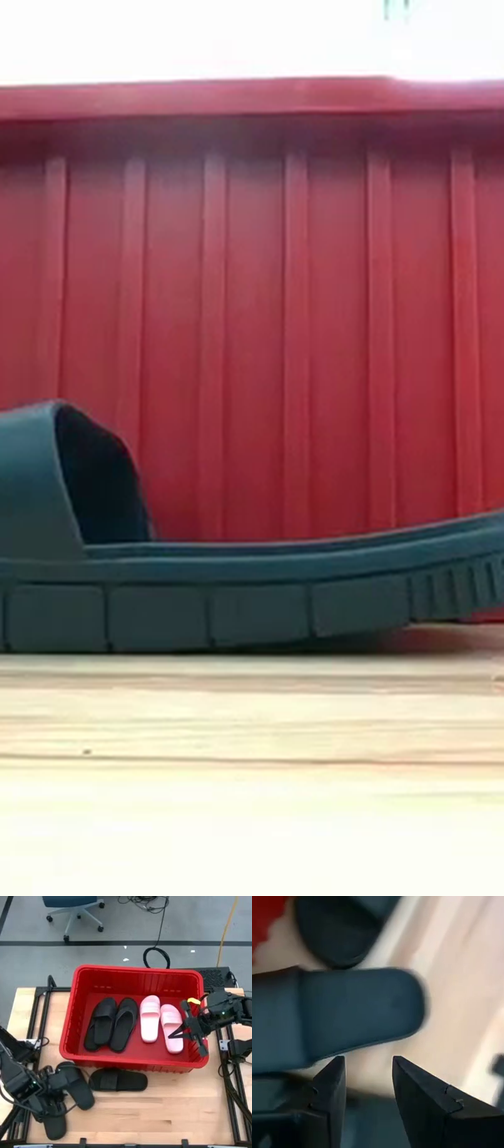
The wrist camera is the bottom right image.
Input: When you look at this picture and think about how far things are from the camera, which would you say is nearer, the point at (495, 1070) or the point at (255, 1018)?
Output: The point at (255, 1018).
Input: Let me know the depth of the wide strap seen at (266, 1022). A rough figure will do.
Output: 179 mm.
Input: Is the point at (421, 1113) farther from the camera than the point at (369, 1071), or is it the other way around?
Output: The point at (369, 1071).
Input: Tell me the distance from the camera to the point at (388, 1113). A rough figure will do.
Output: 227 mm.
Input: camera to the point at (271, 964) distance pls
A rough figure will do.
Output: 233 mm.
